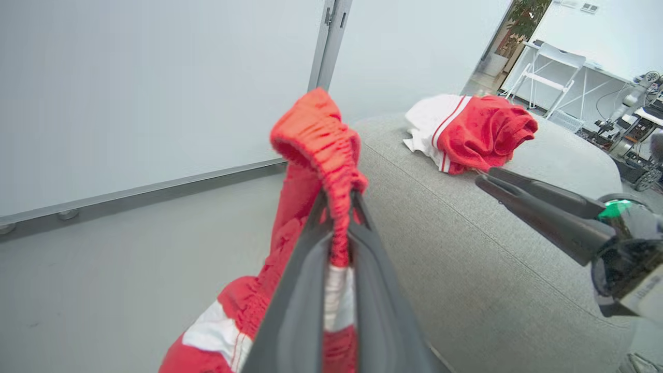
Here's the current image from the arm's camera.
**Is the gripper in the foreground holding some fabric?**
Yes, it has some fabric pinched between its jaws.

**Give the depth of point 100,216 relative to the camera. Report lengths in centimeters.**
51.1

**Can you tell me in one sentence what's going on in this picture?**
A robot gripper holds up a red and white piece of cloth beside a grey padded surface where another red and white cloth lies, with a second gripper reaching in from the right.

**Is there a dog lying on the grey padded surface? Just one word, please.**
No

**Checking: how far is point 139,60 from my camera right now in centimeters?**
46.3

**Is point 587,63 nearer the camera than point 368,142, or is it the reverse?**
point 368,142

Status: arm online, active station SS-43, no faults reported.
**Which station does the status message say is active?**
The active station is SS-43.

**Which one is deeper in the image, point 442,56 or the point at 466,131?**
point 442,56

